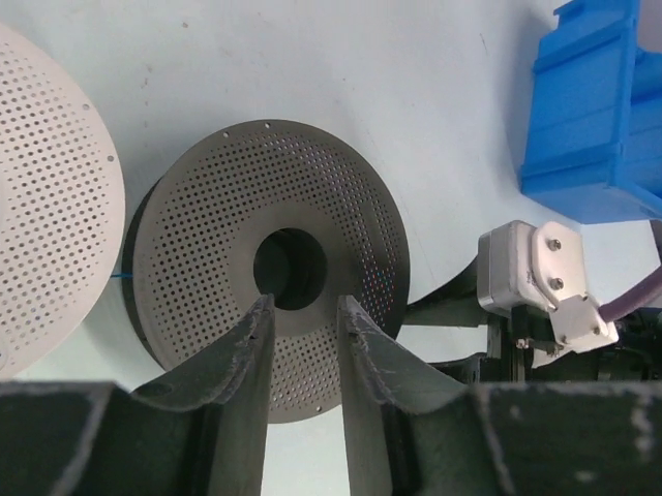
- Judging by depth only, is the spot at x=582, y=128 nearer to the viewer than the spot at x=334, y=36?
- no
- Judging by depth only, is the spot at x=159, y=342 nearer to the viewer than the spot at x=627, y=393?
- no
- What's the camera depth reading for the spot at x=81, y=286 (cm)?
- That's 22.7 centimetres.
